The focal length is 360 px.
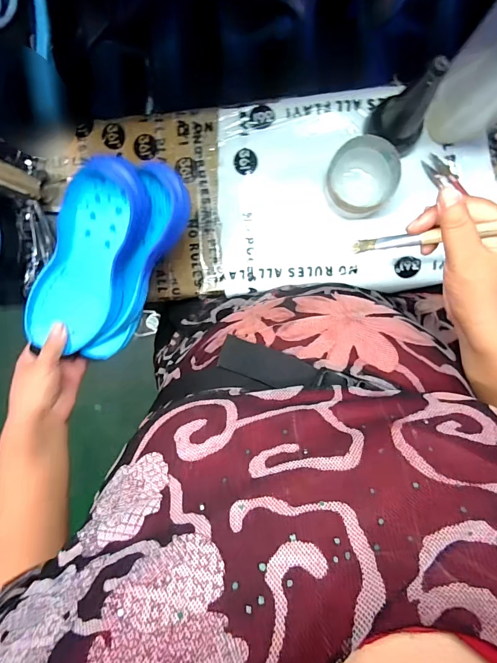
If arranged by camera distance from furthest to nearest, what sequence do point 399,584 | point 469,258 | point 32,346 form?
point 32,346
point 469,258
point 399,584

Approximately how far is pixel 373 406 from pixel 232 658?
0.155 meters

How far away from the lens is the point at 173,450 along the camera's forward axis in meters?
0.219

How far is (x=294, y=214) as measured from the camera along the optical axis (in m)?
0.484

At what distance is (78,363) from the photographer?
490mm

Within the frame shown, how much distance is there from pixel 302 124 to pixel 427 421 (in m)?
0.408

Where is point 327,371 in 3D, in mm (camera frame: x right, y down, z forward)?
(66, 33, 303)

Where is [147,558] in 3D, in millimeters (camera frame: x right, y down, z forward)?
(-47, 105, 170)

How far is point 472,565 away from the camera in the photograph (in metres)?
0.166

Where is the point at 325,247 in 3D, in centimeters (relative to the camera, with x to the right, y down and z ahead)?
(10.2, -11.2, 48.0)

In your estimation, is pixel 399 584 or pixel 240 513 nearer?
pixel 399 584

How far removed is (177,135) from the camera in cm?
49.5

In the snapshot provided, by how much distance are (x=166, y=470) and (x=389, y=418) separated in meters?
0.140

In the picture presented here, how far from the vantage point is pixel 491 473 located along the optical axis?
0.192 m

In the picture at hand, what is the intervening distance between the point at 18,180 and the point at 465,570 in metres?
0.529

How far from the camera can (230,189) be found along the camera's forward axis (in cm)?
48.8

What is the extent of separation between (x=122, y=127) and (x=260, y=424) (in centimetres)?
46.9

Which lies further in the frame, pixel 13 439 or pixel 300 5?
pixel 300 5

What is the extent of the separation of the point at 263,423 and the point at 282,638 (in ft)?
0.343

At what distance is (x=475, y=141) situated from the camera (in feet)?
1.506

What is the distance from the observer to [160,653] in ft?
0.472

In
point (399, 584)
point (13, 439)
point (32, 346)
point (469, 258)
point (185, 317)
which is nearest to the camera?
point (399, 584)

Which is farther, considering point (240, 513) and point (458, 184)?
point (458, 184)
